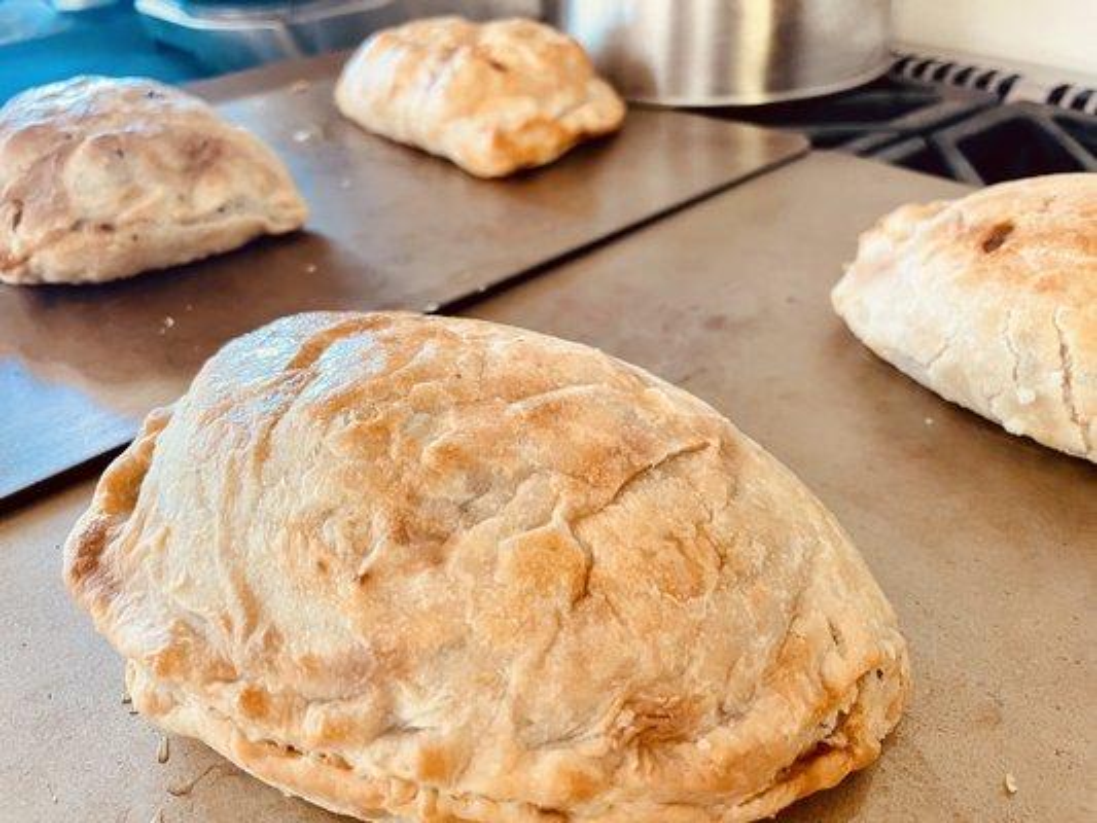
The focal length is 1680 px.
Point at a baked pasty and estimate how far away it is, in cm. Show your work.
Pixel: (478, 91)
Opposite edges: (340, 79), (624, 108)
Span in pixels = sqrt((624 - 340)**2 + (108 - 79)**2) = 285 px
Real span ~ 16.0 cm
Distance from the camera = focal length * real span / span in pixels = 1680 * 16.0 / 285 = 94.3 cm
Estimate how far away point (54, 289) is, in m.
0.831
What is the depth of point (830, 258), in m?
0.830
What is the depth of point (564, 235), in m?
0.855
